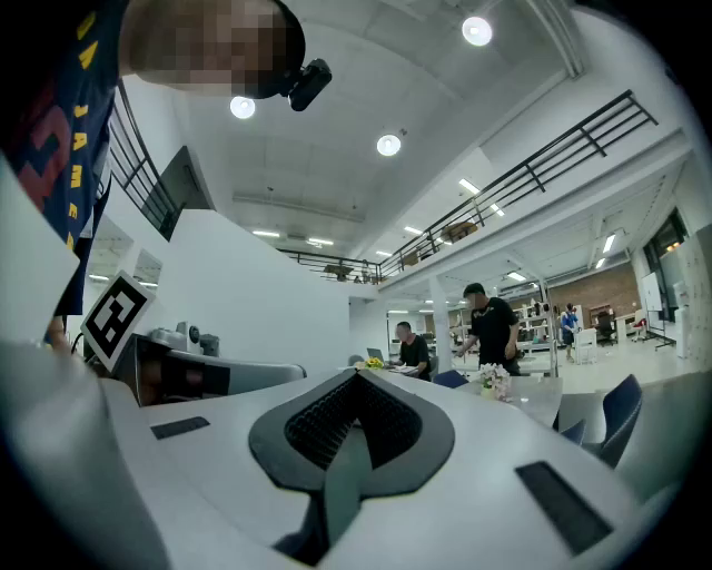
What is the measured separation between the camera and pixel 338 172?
453.2 cm

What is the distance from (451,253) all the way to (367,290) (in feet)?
9.92

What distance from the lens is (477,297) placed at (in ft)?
5.08

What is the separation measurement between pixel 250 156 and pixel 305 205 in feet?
8.03

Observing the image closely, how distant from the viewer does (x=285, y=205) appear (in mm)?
5439

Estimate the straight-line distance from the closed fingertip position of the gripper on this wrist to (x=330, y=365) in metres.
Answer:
3.02

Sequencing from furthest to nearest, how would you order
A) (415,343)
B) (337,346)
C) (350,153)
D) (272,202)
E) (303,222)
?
(303,222), (272,202), (350,153), (337,346), (415,343)

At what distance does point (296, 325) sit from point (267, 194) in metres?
5.14

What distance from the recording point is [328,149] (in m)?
3.86

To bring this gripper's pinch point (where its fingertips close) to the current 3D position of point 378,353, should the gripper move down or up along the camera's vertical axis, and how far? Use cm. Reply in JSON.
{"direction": "down", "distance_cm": 67.5}

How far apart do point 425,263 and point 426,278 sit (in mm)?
378

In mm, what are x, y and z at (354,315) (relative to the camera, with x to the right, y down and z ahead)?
(-103, 932, 5794)

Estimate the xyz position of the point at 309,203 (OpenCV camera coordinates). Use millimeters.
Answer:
(-1711, -3094, 5558)

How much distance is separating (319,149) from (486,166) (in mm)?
4536

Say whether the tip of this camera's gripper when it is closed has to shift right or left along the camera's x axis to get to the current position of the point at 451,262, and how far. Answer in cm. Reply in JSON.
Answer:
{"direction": "right", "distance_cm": 198.3}

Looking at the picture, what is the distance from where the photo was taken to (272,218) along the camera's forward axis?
19.516 ft

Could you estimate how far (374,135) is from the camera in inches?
135.26

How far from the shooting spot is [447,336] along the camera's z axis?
315.3 centimetres

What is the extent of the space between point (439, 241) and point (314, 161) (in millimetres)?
4200

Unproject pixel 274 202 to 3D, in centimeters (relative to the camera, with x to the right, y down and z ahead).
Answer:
(-299.2, -313.2, 530.5)

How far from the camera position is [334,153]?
395.5 cm

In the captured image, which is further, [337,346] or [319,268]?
[319,268]

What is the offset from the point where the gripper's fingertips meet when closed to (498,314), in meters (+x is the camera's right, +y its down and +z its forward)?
(1.380, 0.195, 1.231)

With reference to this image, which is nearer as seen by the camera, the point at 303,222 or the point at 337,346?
the point at 337,346

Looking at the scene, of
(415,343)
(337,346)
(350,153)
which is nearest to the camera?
(415,343)

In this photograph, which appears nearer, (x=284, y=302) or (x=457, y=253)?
(x=284, y=302)

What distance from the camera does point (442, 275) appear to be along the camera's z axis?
3744 mm
